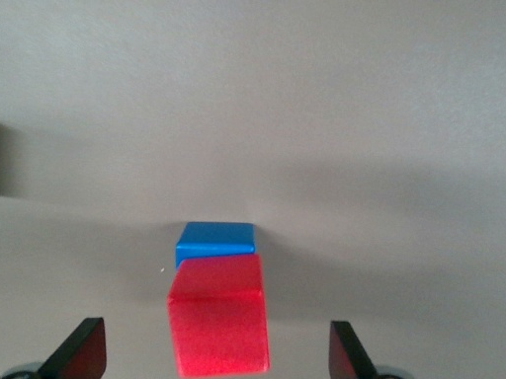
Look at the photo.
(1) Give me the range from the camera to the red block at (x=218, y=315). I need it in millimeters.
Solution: I'd say 187 millimeters.
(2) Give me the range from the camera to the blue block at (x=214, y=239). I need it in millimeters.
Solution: I'd say 242 millimeters.
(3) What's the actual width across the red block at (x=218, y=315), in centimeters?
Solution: Best guess: 5 centimeters.
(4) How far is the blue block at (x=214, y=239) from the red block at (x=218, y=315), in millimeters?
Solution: Best guess: 63 millimeters.
